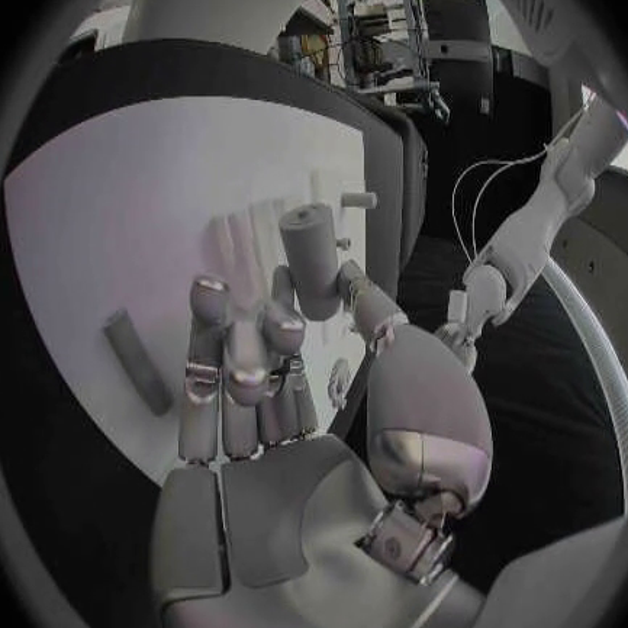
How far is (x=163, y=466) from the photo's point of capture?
9.5 cm

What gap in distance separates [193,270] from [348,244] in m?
0.164

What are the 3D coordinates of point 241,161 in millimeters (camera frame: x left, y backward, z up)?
(49, -113, 83)

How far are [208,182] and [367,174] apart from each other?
28.2 cm

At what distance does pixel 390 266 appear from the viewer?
0.546 m

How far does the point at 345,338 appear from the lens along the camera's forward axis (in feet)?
1.038

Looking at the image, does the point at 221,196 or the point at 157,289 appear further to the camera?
the point at 221,196

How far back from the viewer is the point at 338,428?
401mm

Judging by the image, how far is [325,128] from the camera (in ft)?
0.588

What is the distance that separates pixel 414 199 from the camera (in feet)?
2.867

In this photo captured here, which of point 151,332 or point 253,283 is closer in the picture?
point 151,332

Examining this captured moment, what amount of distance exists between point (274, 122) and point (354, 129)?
16.9 centimetres

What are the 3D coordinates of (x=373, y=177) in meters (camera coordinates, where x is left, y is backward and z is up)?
(-0.110, -0.323, 0.205)

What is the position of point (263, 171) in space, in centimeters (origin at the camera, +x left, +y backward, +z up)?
(3.8, -12.9, 8.5)

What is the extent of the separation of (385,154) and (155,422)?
1.682 feet

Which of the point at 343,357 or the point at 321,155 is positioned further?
the point at 343,357

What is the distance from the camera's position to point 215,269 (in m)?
0.115

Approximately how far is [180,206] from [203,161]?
0.086 feet

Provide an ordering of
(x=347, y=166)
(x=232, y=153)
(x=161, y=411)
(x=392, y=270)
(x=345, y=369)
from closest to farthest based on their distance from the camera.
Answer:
1. (x=161, y=411)
2. (x=232, y=153)
3. (x=347, y=166)
4. (x=345, y=369)
5. (x=392, y=270)

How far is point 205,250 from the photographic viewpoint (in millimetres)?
107

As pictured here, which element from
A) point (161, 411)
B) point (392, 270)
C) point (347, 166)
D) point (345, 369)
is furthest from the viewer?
point (392, 270)

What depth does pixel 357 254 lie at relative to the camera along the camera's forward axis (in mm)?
297

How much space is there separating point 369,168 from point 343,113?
11.1cm
